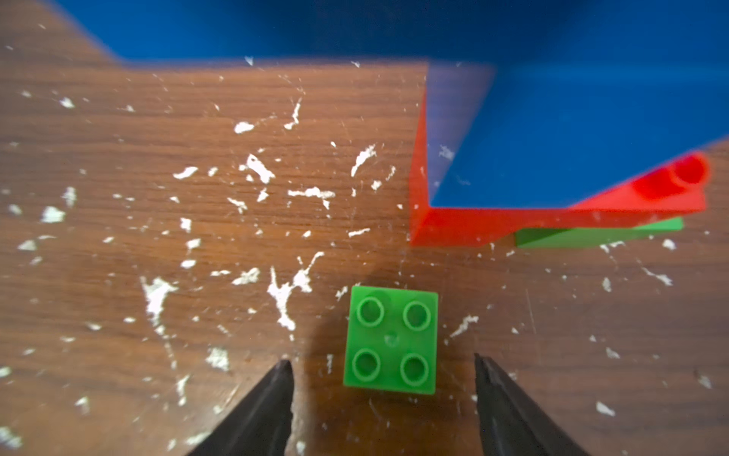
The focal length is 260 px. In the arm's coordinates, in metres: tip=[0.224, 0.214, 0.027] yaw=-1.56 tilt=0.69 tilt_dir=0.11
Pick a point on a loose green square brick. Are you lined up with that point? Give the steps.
Loose green square brick: at (390, 340)
Where the gripper would land if lowered straight down: (378, 375)
Offset right in the picture ≈ 0.005 m
Offset up in the picture ≈ 0.013 m
Picture right, in the arm's axes = (cos(yaw), sin(yaw)) = (cos(-1.56), sin(-1.56)) = (0.011, -1.000)
Picture up, in the arm's axes = (-sin(yaw), cos(yaw)) = (1.000, 0.011)
Move = offset right × picture right + offset up × picture up = 0.005 × (0.011, -1.000) + 0.013 × (1.000, 0.011) = (0.013, -0.005) m
New position = tip + move = (0.224, 0.214) + (0.013, -0.005) = (0.237, 0.209) m
Distance to move = √(0.013² + (-0.005)²) = 0.014 m
Lined up (within 0.02 m)? 0.014 < 0.02, so yes
